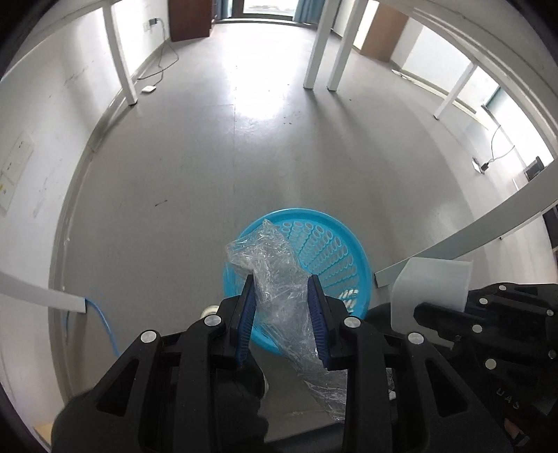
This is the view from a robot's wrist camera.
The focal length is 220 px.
the surface at [230, 233] distance from viewpoint:
609mm
estimated depth of the surface at [137, 224]:
571mm
more remote of the surface at [368, 236] and the surface at [405, 344]:
the surface at [368, 236]
estimated depth of the surface at [234, 91]:
896mm
further back: the surface at [218, 78] or the surface at [212, 145]:
the surface at [218, 78]
the surface at [405, 344] to the surface at [234, 91] dist:
1158mm
3D dist the surface at [218, 78] to the surface at [368, 236]:
1124mm
